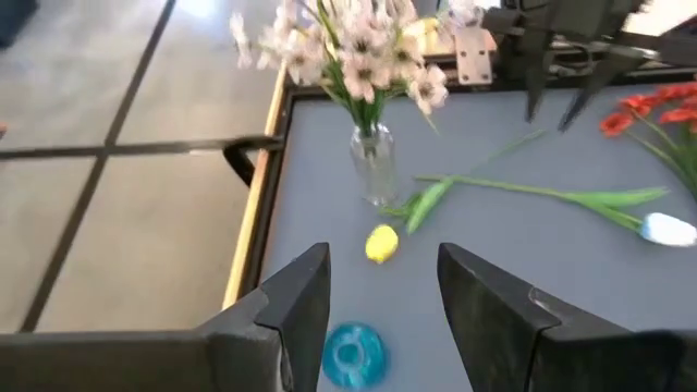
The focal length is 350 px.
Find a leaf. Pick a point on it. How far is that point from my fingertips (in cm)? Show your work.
Where the fingertips would meet: at (384, 261), depth ≈ 11.0 cm
Leaf: at (630, 197), depth ≈ 45.1 cm
Ahead = object depth - fingertip depth = 45.1 - 11.0 = 34.1 cm
Right of the fingertips ≈ 35.0 cm
Down from the fingertips ≈ -2.2 cm
Distance = √(ahead² + right² + down²) = √(34.1² + 35.0² + (-2.2)²) = 48.9 cm
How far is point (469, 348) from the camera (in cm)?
8.4
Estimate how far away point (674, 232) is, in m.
0.396
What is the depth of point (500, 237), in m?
0.455
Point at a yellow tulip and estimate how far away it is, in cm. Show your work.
Pixel: (383, 240)
Opposite edges: (368, 257), (394, 231)
Span in the image = √((394 - 368)² + (257 - 231)²) = 37 px
Actual span ≈ 4.8 cm
Distance = focal length × actual span / span in the image = 350 × 4.8 / 37 = 45.4 cm
